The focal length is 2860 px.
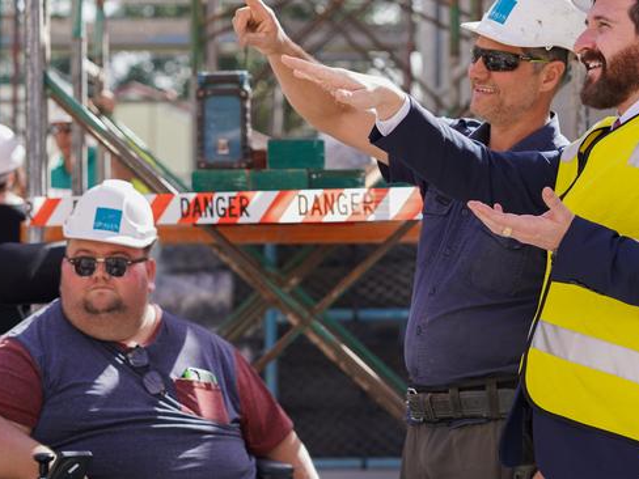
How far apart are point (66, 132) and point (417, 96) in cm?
1000

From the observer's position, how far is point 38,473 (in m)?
8.08

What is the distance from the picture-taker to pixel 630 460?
5.43 m

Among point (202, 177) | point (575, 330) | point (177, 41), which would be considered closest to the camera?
point (575, 330)

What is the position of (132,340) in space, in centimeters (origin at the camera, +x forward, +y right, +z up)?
(894, -58, -32)

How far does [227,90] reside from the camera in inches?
454

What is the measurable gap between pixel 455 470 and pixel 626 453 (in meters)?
1.70

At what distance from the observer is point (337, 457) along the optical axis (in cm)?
1530

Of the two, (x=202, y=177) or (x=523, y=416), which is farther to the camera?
(x=202, y=177)

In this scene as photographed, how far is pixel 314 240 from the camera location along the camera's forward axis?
12071 mm

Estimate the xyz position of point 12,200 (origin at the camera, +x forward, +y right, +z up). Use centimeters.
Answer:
(1338, -144, 18)

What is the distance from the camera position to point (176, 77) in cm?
7198

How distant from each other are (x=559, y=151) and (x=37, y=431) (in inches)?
85.1

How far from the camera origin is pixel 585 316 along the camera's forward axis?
18.3 ft

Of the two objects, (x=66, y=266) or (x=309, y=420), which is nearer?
(x=66, y=266)

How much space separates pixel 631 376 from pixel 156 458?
3.36 meters

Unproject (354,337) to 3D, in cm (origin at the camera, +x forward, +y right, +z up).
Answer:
(1515, 18, -52)

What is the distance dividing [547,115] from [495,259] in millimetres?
699

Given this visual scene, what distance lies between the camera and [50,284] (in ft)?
31.8

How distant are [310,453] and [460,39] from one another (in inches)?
246

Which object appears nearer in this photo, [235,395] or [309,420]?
[235,395]

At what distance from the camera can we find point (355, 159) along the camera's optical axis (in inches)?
472

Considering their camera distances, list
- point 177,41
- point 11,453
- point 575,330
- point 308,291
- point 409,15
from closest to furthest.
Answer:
point 575,330 < point 11,453 < point 308,291 < point 409,15 < point 177,41
